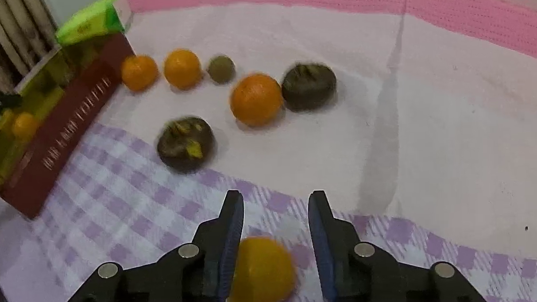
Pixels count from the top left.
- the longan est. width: 1.0 in
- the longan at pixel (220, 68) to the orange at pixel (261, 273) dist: 7.1 in
